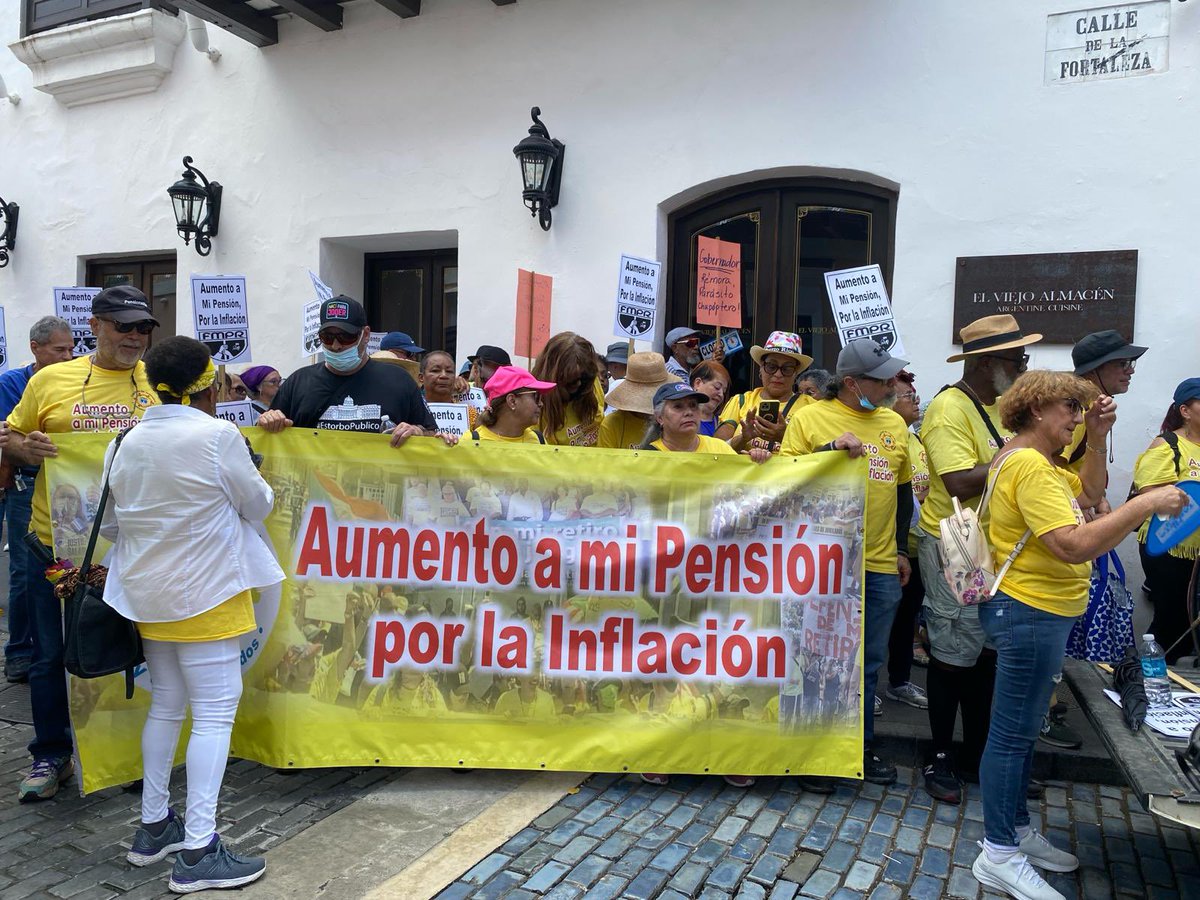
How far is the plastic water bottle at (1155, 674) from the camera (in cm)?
395.5
